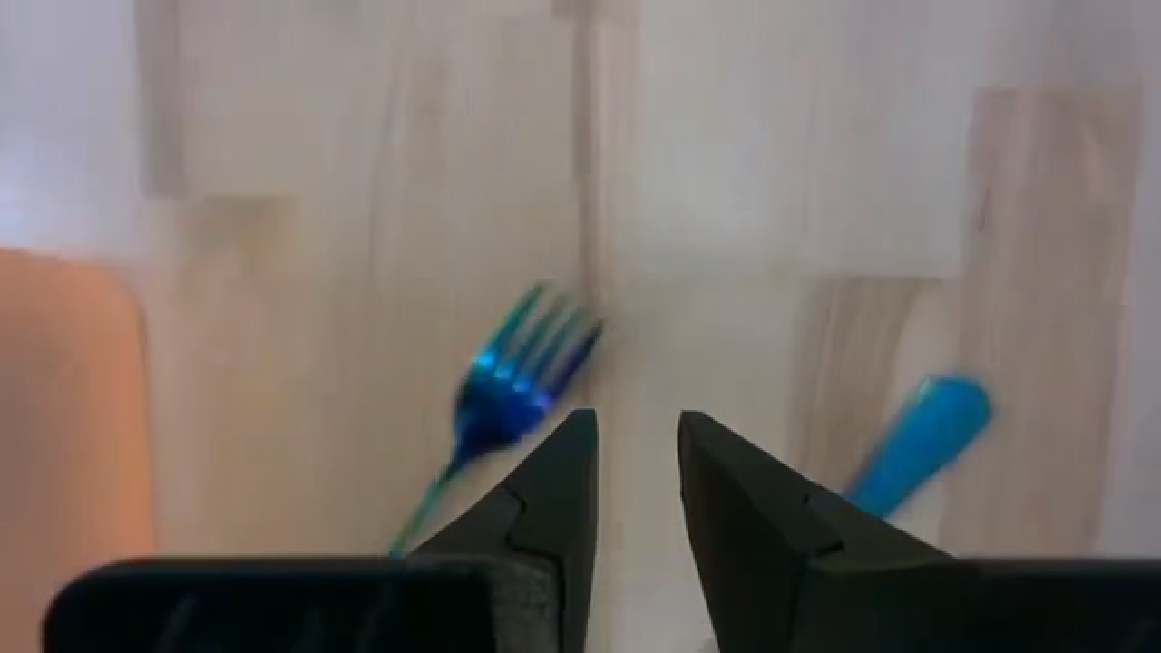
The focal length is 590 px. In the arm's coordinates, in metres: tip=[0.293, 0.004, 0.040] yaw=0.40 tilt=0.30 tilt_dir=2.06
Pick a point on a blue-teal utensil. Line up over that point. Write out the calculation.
Blue-teal utensil: at (946, 416)
Going straight down, the gripper lands at: (629, 393)
Error right in the picture ≈ 0.086 m
Error up in the picture ≈ -0.007 m
Picture right, in the arm's axes = (cos(yaw), sin(yaw)) = (cos(0.40), sin(0.40)) = (0.921, 0.389)
Picture up, in the arm's axes = (-sin(yaw), cos(yaw)) = (-0.389, 0.921)
Move = error right × picture right + error up × picture up = 0.086 × (0.921, 0.389) + (-0.007) × (-0.389, 0.921) = (0.082, 0.027) m
New position = tip + move = (0.293, 0.004) + (0.082, 0.027) = (0.375, 0.031) m
Distance to move = √(0.082² + 0.027²) = 0.086 m
Lined up to begin with (within 0.02 m)? 0.086 ≥ 0.02, so no
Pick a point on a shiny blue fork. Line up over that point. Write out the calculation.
Shiny blue fork: at (530, 361)
Going straight down, the gripper lands at: (629, 393)
Error right in the picture ≈ -0.027 m
Error up in the picture ≈ 0.008 m
Picture right, in the arm's axes = (cos(yaw), sin(yaw)) = (cos(0.40), sin(0.40)) = (0.921, 0.389)
Picture up, in the arm's axes = (-sin(yaw), cos(yaw)) = (-0.389, 0.921)
Move = error right × picture right + error up × picture up = -0.027 × (0.921, 0.389) + 0.008 × (-0.389, 0.921) = (-0.028, -0.003) m
New position = tip + move = (0.293, 0.004) + (-0.028, -0.003) = (0.265, 0.001) m
Distance to move = √((-0.028)² + (-0.003)²) = 0.028 m
Lined up to begin with (within 0.02 m)? 0.028 ≥ 0.02, so no
